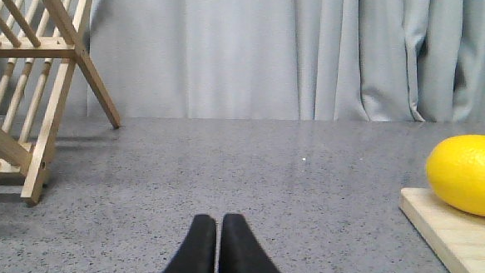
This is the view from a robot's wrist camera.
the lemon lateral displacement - 19.1 cm right
